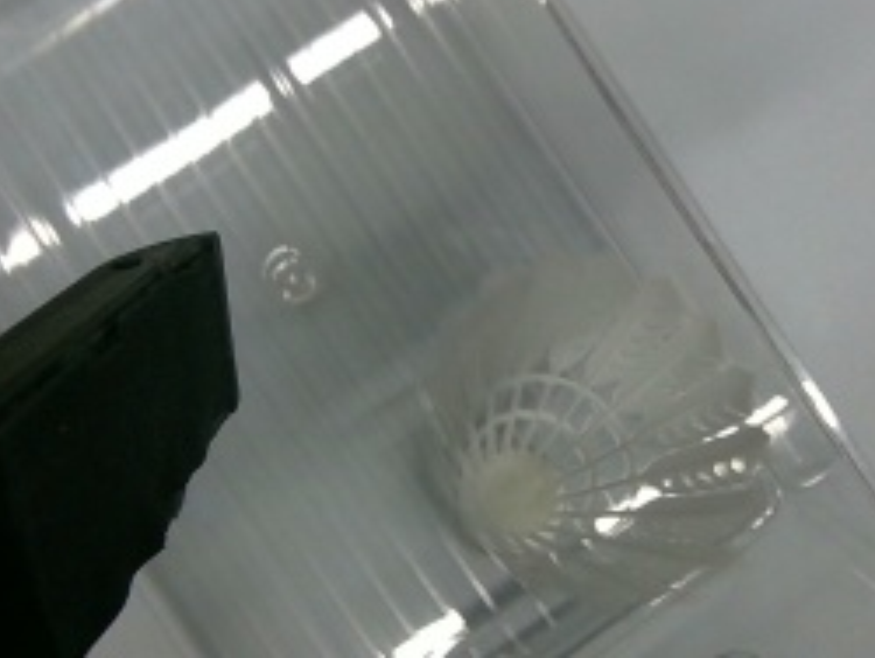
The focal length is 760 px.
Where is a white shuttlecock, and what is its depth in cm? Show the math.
Pixel: (607, 481)
Edges: (556, 268), (638, 594)
Size in pixels = sqrt((638 - 556)^2 + (594 - 268)^2) = 336 px
Real size: about 8.9 cm
Depth = focal length * real size / size in pixels = 760 * 8.9 / 336 = 20.1 cm
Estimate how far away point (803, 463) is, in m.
0.206
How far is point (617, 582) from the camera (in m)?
0.201
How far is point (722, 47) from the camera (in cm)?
20.6
